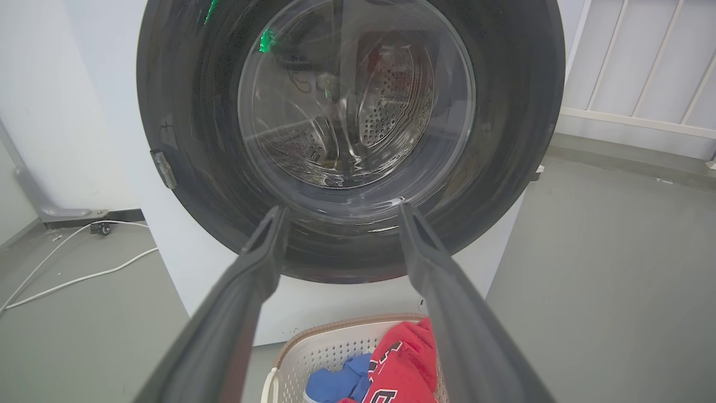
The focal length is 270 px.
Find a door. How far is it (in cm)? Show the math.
Location: (191, 112)
Opposite edges: (148, 142), (549, 142)
Apparent size = 549 - 148 = 401 px
Physical size ~ 48.7 cm
Distance = focal length * physical size / apparent size = 270 * 48.7 / 401 = 32.8 cm
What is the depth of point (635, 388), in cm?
49.8
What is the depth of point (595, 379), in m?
0.519
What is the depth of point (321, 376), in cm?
46.5
